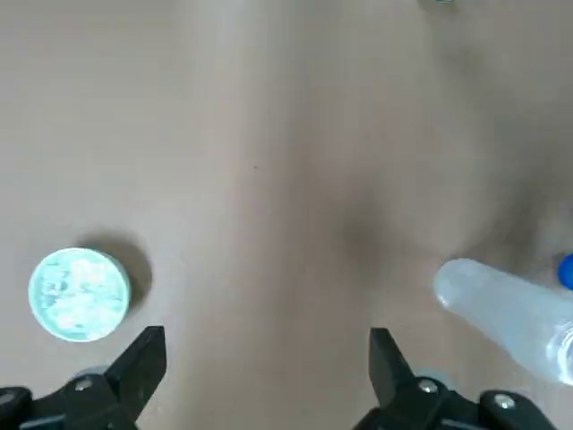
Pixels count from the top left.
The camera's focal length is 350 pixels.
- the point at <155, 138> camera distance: 51.9 cm
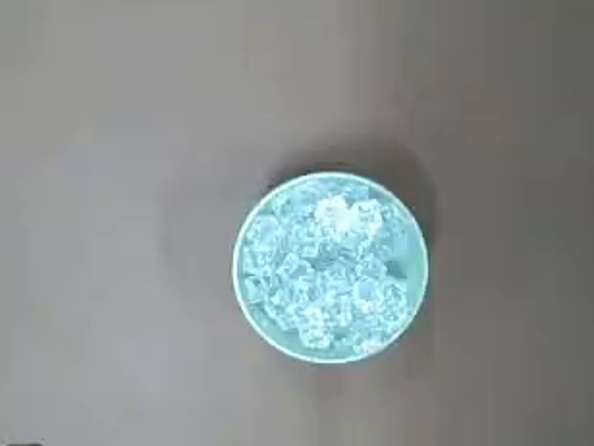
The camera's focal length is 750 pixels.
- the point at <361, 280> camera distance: 53.1 cm
